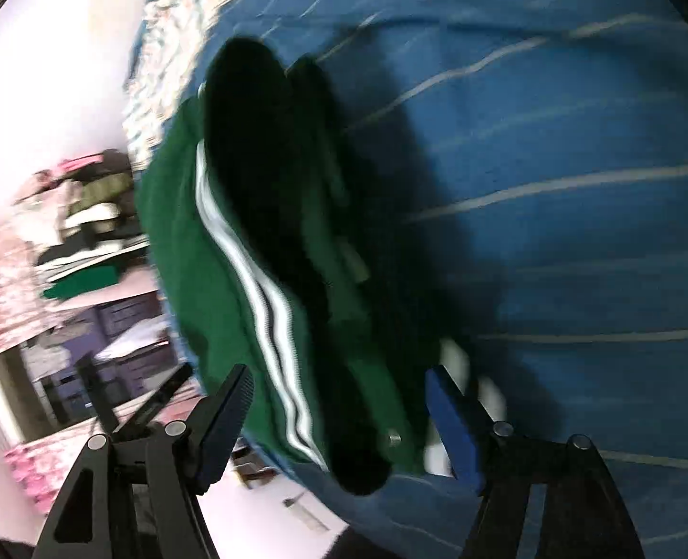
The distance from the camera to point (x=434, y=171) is 13 centimeters.
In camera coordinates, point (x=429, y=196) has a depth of 13 centimeters.
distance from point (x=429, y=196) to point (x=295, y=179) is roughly 7 centimeters
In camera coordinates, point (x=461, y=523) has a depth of 17 centimeters.
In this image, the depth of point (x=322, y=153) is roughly 14 centimeters.
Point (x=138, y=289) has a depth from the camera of 172 centimeters.
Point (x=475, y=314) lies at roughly 13 centimeters from the camera.
